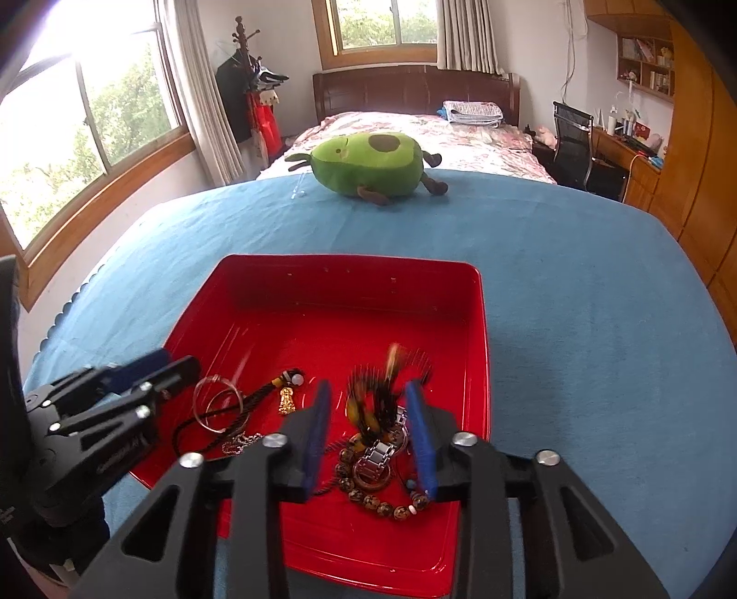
Question: How far from the chair at pixel [571, 138] is the gold pendant at pixel [286, 401]? Use centimeters.
Answer: around 233.2 cm

Question: Could you figure out which of the green avocado plush at pixel [368, 161] and the red tray at pixel [350, 277] is farther away?
Answer: the green avocado plush

Question: pixel [366, 273] or the chair at pixel [571, 138] nearer to camera
Answer: pixel [366, 273]

Question: Let me know the depth of the blue cloth at pixel [576, 300]. Use centimeters.
Answer: around 25.9 cm

